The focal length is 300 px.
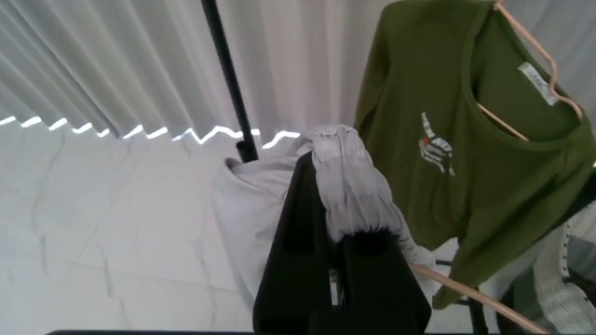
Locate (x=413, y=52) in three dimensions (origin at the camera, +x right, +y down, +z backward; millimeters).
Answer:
(200, -199, -509)

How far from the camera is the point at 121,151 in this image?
170.2 centimetres

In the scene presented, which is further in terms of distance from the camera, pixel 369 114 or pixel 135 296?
pixel 135 296

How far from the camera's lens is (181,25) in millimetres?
1221

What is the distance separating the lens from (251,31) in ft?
3.865

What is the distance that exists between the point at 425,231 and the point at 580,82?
99.6 cm

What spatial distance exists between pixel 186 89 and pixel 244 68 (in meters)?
0.376

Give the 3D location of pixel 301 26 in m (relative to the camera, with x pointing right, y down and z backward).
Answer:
(0.022, -0.539, -1.128)

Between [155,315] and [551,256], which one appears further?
[155,315]

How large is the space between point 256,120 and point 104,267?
95.4 cm

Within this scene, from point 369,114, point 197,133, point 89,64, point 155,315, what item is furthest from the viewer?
point 197,133

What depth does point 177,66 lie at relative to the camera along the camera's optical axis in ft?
4.560

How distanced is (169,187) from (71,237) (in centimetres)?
48.6

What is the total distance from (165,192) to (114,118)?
566 millimetres

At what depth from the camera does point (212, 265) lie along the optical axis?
126.9 cm

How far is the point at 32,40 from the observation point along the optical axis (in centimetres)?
129.3

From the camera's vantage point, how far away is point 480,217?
1.605 ft

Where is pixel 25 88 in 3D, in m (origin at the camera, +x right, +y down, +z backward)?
(-1.499, -0.451, -1.654)

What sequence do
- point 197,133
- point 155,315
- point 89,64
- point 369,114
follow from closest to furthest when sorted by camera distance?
point 369,114, point 155,315, point 89,64, point 197,133

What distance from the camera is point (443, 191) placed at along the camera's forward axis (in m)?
0.575

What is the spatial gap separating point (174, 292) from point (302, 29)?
1.153 meters

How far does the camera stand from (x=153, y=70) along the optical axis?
1.410 metres

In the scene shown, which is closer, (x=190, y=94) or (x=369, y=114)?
(x=369, y=114)
